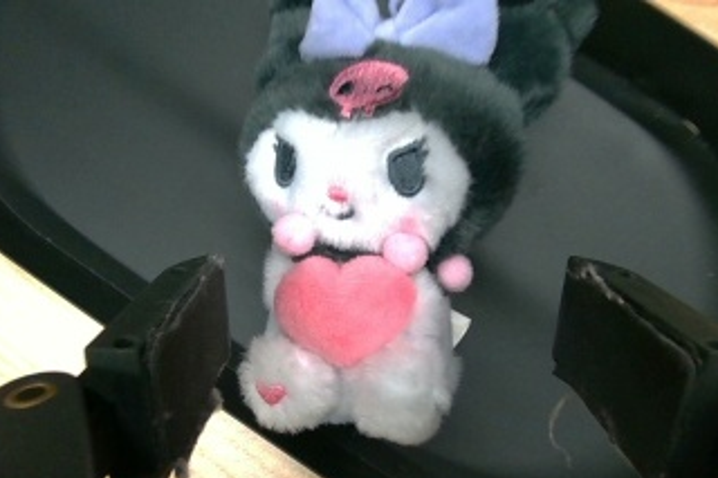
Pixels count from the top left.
Is the black oval tray at (63, 106) sitting left or right of the pink heart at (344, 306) in the photo? Answer in JSON.
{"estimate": "left"}
Would carrying the pink heart to the black oval tray at (63, 106) move it farther from the camera or closer to the camera? Answer in JSON.
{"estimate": "farther"}
Using the pink heart as the origin, is the black oval tray at (63, 106) up or down along the image's vertical axis? Answer in JSON.
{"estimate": "up"}
Imagine sliding the small plush toy at (407, 84) to where the pink heart at (344, 306) is: how far left/right, up/down and forward/back does it go, by the camera's axes? (Unit: inches) Positive means right and up and forward. Answer in JSON.
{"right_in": -0.6, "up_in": -2.0, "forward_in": -0.2}
